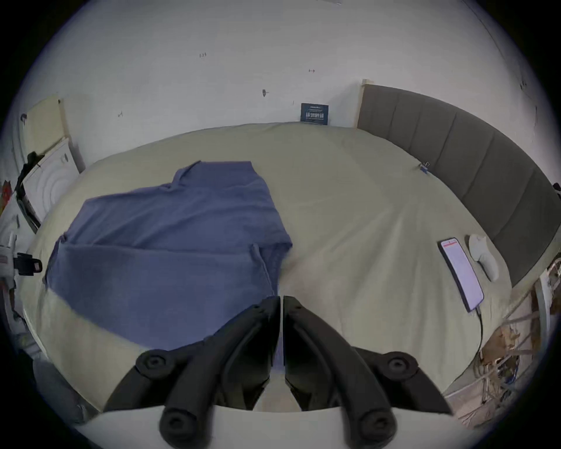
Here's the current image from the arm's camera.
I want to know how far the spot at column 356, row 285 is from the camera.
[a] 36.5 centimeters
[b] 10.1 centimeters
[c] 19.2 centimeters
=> c
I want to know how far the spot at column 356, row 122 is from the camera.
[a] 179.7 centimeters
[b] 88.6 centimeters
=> b
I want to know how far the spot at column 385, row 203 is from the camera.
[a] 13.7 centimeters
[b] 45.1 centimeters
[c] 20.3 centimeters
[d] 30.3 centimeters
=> d
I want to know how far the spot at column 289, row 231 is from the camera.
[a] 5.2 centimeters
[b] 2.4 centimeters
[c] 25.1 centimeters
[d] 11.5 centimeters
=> c
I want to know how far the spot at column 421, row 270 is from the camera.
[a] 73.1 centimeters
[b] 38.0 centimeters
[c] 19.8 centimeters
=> c
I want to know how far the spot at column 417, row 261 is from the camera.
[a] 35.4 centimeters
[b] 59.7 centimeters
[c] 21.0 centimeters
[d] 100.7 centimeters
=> c
